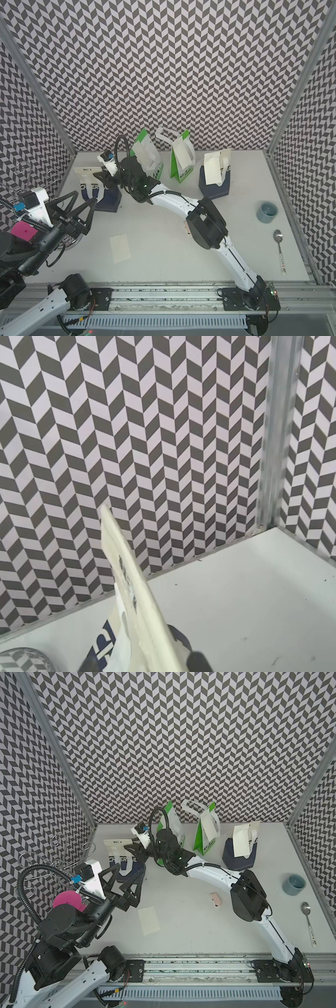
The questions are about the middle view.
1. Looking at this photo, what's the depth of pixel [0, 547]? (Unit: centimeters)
36.3 centimeters
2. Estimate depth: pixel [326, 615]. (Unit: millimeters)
416 millimeters
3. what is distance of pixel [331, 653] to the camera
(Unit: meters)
0.368 meters
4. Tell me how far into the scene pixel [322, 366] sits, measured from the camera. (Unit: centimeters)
42.4 centimeters
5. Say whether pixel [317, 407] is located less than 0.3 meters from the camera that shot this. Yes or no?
no
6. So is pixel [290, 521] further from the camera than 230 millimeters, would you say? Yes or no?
yes
